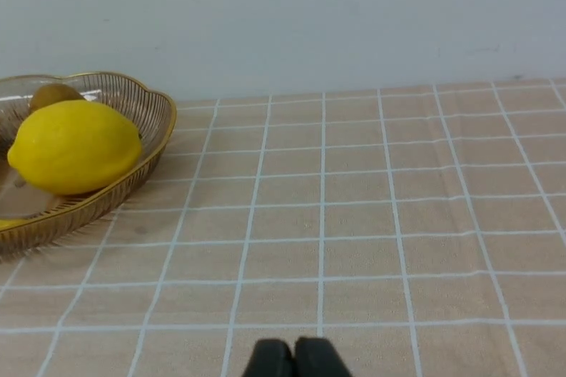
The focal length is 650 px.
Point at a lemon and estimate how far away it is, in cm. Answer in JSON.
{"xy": [75, 151], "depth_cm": 43.5}
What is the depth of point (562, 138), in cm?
48.5
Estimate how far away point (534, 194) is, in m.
0.427
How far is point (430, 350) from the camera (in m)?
0.322
